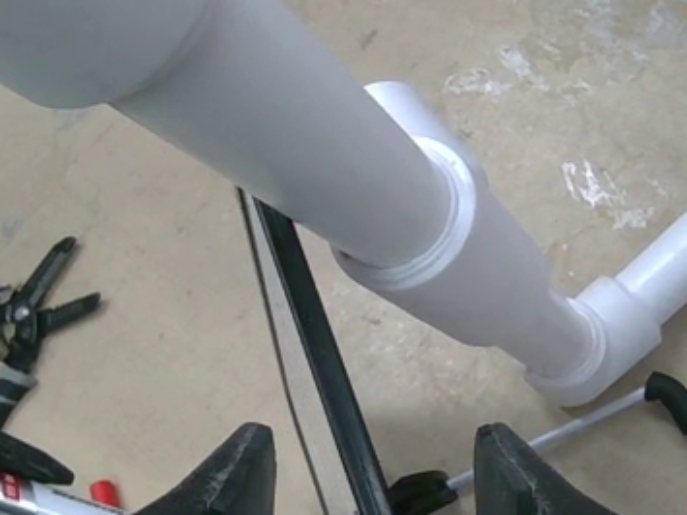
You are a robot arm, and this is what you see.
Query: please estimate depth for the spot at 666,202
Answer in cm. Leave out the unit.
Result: 33.9
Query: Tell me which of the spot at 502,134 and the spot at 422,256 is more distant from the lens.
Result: spot at 502,134
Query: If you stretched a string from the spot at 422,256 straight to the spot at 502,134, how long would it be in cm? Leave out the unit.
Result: 22.8
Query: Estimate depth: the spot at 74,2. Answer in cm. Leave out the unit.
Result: 8.5
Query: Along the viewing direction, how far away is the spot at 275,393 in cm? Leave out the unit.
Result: 38.7
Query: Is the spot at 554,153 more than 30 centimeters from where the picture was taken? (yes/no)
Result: Yes
